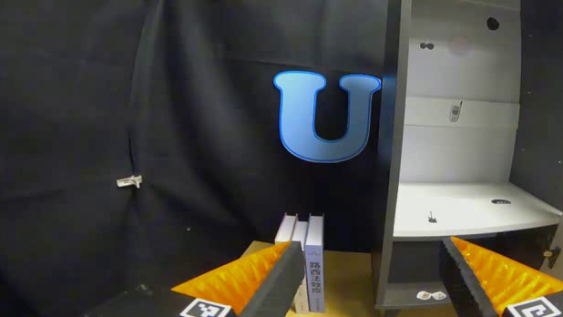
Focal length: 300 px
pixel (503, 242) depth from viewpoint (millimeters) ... 589
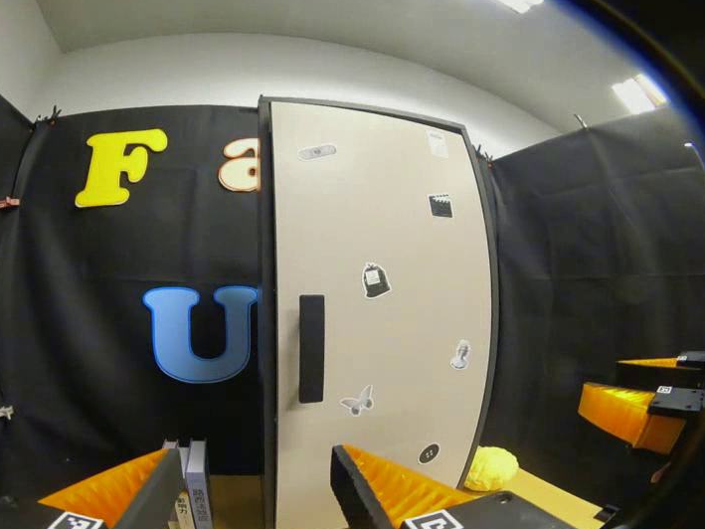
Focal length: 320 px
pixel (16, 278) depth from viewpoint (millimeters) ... 512
